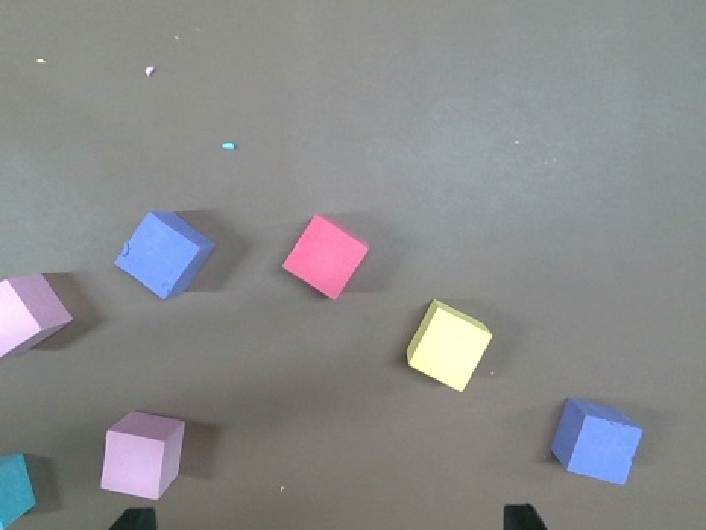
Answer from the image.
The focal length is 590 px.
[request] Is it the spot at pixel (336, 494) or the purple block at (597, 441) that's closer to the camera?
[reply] The purple block at (597, 441)
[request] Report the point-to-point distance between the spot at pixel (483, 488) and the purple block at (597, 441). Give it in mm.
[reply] Approx. 138 millimetres
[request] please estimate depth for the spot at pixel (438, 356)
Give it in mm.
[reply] Approx. 549 millimetres
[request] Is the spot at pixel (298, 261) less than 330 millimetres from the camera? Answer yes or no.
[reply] No
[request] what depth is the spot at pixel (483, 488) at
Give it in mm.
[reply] Approx. 616 millimetres
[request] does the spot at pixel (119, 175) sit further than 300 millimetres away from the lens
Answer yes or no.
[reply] Yes
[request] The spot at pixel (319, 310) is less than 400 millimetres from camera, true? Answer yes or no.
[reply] No
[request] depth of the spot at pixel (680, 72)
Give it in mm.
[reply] Approx. 573 millimetres
